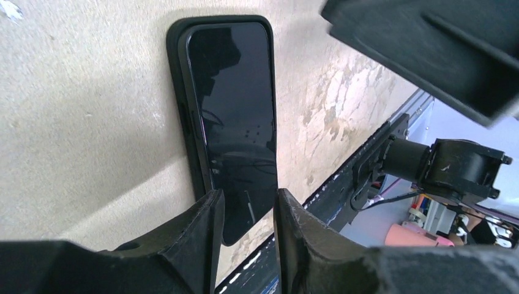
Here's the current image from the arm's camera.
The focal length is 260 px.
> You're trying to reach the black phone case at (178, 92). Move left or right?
Left
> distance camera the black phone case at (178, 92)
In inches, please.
~5.9 in
